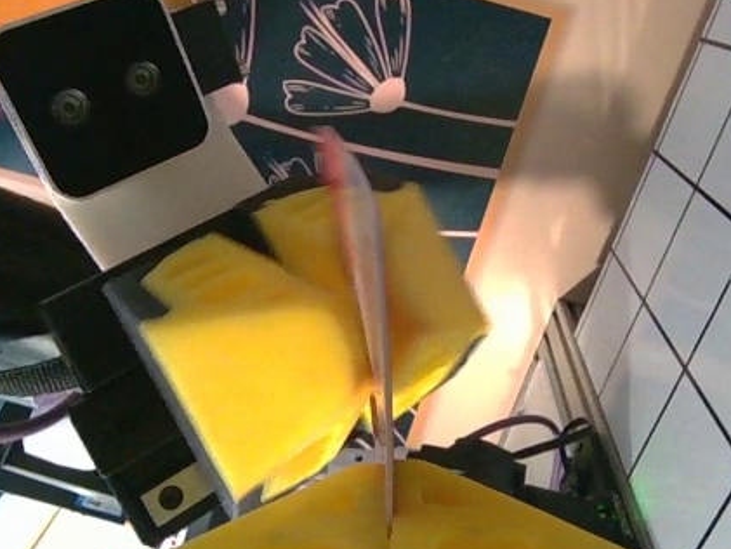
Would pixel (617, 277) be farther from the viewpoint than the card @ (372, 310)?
Yes
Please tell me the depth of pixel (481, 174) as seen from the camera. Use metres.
0.718 metres
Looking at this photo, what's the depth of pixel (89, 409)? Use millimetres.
162 millimetres
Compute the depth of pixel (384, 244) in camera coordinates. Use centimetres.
11.2 centimetres
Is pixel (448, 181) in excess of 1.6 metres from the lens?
No
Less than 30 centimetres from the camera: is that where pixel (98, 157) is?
Yes
